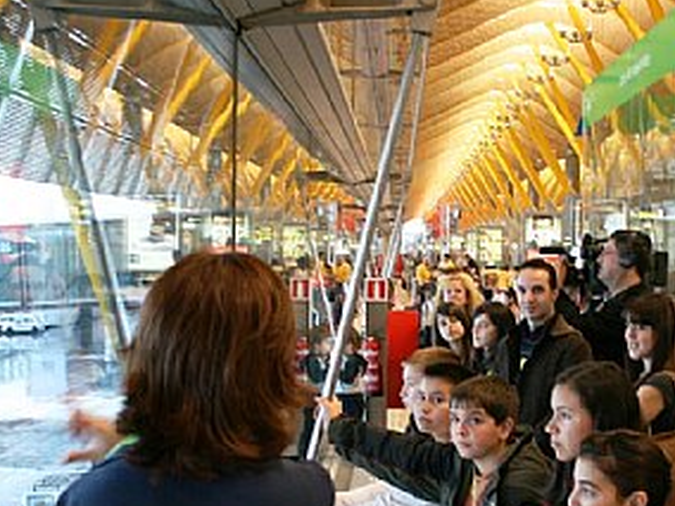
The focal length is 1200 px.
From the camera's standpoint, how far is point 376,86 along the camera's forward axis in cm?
963

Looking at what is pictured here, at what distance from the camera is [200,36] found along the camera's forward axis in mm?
3702

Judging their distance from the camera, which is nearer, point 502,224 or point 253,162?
point 253,162

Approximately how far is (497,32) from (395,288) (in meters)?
18.1

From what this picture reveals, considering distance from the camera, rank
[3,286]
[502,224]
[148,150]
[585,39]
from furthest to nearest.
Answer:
[502,224] → [585,39] → [148,150] → [3,286]

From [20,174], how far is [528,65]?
36.3m

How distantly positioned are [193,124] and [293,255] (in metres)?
6.53

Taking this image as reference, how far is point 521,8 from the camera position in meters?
28.9

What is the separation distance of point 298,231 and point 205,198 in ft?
22.4

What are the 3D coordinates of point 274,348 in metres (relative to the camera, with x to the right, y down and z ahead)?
(-0.09, 0.13, 1.65)

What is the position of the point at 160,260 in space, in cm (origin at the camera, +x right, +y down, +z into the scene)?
(-51, 2, 357)

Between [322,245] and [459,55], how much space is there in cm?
1809

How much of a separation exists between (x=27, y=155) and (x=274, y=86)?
265cm

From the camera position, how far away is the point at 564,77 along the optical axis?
120 ft

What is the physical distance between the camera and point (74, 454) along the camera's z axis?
8.53ft

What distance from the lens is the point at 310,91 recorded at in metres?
5.51

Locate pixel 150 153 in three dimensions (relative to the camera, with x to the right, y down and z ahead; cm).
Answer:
(-55, -29, 367)

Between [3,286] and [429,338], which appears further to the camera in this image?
[429,338]

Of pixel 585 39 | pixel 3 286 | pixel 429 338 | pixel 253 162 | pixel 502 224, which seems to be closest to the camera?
pixel 3 286

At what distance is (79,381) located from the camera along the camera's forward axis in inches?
112

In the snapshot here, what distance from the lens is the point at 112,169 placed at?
10.5 ft

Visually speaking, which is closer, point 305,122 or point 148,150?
point 148,150

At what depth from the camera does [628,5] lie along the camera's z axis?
84.7 ft
